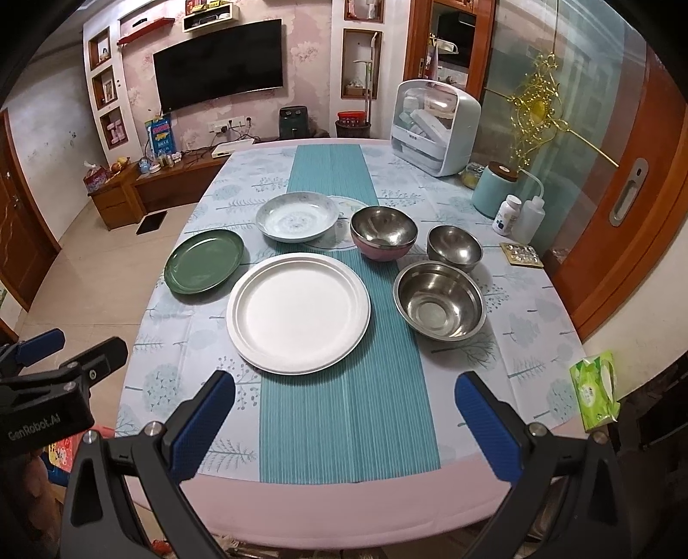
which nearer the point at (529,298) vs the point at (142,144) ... the point at (529,298)
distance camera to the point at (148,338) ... 14.2 inches
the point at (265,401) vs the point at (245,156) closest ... the point at (265,401)
